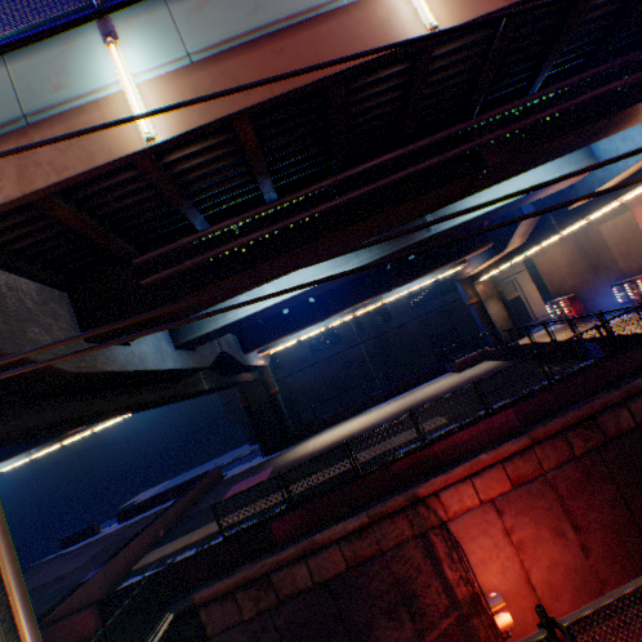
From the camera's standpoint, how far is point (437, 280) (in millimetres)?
47502

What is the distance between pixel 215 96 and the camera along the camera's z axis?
9.00 feet

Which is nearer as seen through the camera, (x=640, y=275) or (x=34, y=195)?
(x=34, y=195)

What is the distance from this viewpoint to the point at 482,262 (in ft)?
95.1

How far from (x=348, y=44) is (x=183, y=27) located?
2.78m

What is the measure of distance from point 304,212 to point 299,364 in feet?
126

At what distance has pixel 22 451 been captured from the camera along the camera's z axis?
27.1 m

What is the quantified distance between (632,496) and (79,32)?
19.3 meters

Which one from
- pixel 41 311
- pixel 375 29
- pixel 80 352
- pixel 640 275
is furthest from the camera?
pixel 640 275

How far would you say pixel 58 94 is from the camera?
670 cm

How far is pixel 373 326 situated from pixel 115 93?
145 feet

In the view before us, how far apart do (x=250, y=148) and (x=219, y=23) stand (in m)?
2.02

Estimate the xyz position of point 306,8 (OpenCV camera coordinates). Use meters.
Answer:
(-0.24, -5.33, 6.71)

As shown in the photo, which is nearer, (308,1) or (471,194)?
(308,1)

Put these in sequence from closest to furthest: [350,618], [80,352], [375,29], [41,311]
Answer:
1. [80,352]
2. [375,29]
3. [41,311]
4. [350,618]

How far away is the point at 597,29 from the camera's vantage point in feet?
29.3

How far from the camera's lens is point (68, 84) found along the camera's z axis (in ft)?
22.0

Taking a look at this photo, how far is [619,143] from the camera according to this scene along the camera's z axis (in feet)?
46.0

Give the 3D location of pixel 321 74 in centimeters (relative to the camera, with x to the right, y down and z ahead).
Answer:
(2, -412, 662)

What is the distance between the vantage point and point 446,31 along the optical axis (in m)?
2.63

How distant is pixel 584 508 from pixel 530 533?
2.01 m

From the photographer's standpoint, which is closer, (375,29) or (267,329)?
(375,29)

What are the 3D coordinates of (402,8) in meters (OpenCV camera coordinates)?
(1.41, -5.38, 6.68)
